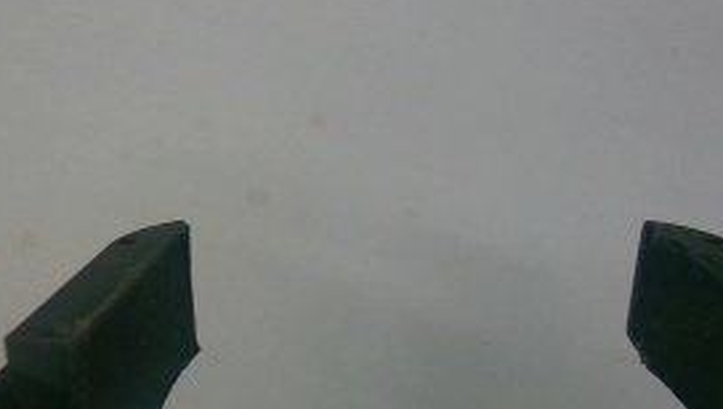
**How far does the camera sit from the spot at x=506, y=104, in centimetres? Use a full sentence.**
In this image, the depth of the spot at x=506, y=104 is roughly 23.9 cm.

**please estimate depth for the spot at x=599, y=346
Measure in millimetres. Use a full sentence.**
Measured from the camera, the spot at x=599, y=346 is 183 mm away.

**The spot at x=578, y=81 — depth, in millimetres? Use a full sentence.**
Measured from the camera, the spot at x=578, y=81 is 244 mm away.

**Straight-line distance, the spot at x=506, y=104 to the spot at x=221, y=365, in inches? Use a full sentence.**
The Euclidean distance from the spot at x=506, y=104 to the spot at x=221, y=365 measures 5.9 in.

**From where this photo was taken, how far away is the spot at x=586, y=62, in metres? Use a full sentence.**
From the lens, the spot at x=586, y=62 is about 0.249 m away.

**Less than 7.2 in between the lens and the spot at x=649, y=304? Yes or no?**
Yes.

